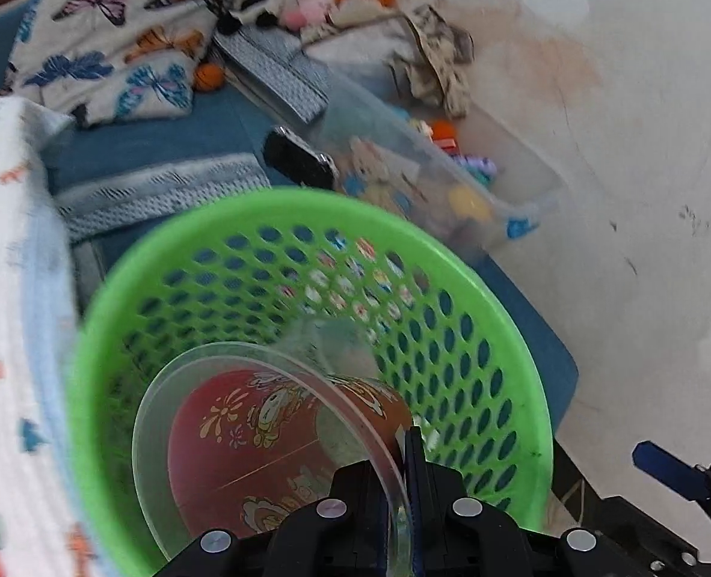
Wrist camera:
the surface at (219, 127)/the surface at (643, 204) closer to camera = The surface at (643, 204)
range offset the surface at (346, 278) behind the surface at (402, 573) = 20.7cm
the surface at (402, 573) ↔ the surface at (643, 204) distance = 73.9cm
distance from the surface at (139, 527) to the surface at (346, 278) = 21.8cm
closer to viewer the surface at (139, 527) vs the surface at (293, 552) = The surface at (293, 552)
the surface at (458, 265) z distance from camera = 25.1cm
